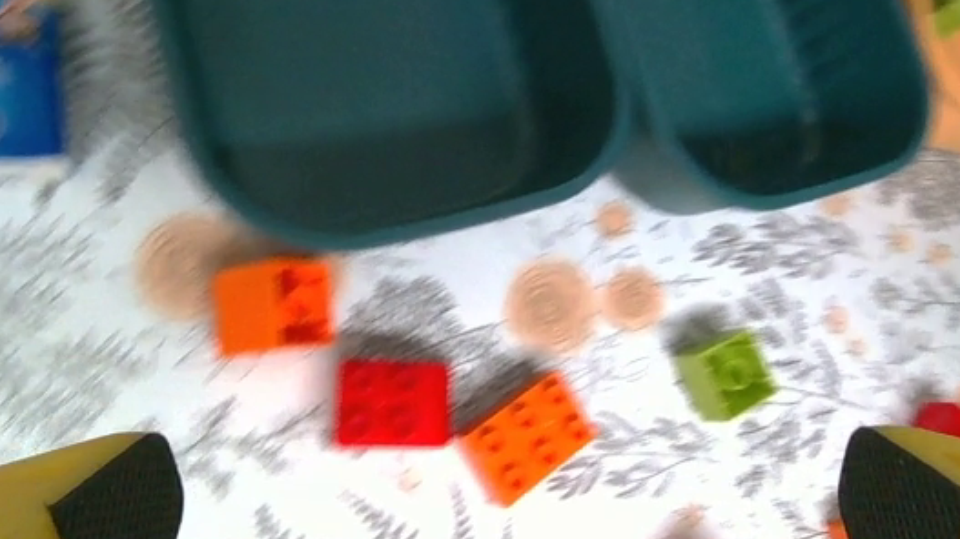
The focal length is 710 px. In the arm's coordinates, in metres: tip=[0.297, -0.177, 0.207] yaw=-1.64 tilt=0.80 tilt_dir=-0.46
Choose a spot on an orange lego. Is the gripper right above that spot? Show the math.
Orange lego: pixel (529, 436)
Going straight down, the gripper lands at: (317, 426)
Offset right in the picture ≈ 0.079 m
Offset up in the picture ≈ -0.005 m
Picture right, in the arm's axes = (cos(yaw), sin(yaw)) = (cos(-1.64), sin(-1.64)) = (-0.069, -0.998)
Picture up, in the arm's axes = (-sin(yaw), cos(yaw)) = (0.998, -0.069)
Move = offset right × picture right + offset up × picture up = 0.079 × (-0.069, -0.998) + (-0.005) × (0.998, -0.069) = (-0.010, -0.078) m
Target = tip + move = (0.297, -0.177) + (-0.010, -0.078) = (0.287, -0.255) m
Length of the move = √((-0.010)² + (-0.078)²) = 0.079 m
Lined up (within 0.02 m)? 0.079 ≥ 0.02, so no
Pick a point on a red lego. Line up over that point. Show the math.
Red lego: pixel (392, 401)
Going straight down, the gripper lands at: (317, 426)
Offset right in the picture ≈ 0.024 m
Offset up in the picture ≈ 0.009 m
Picture right, in the arm's axes = (cos(yaw), sin(yaw)) = (cos(-1.64), sin(-1.64)) = (-0.069, -0.998)
Picture up, in the arm's axes = (-sin(yaw), cos(yaw)) = (0.998, -0.069)
Move = offset right × picture right + offset up × picture up = 0.024 × (-0.069, -0.998) + 0.009 × (0.998, -0.069) = (0.007, -0.025) m
Target = tip + move = (0.297, -0.177) + (0.007, -0.025) = (0.304, -0.202) m
Length of the move = √(0.007² + (-0.025)²) = 0.026 m
Already lined up (within 0.02 m)? 0.026 ≥ 0.02, so no
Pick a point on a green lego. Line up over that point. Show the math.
Green lego: pixel (724, 372)
Going straight down, the gripper lands at: (317, 426)
Offset right in the picture ≈ 0.172 m
Offset up in the picture ≈ 0.020 m
Picture right, in the arm's axes = (cos(yaw), sin(yaw)) = (cos(-1.64), sin(-1.64)) = (-0.069, -0.998)
Picture up, in the arm's axes = (-sin(yaw), cos(yaw)) = (0.998, -0.069)
Move = offset right × picture right + offset up × picture up = 0.172 × (-0.069, -0.998) + 0.020 × (0.998, -0.069) = (0.008, -0.173) m
Target = tip + move = (0.297, -0.177) + (0.008, -0.173) = (0.305, -0.350) m
Length of the move = √(0.008² + (-0.173)²) = 0.173 m
Already lined up (within 0.02 m)? 0.173 ≥ 0.02, so no
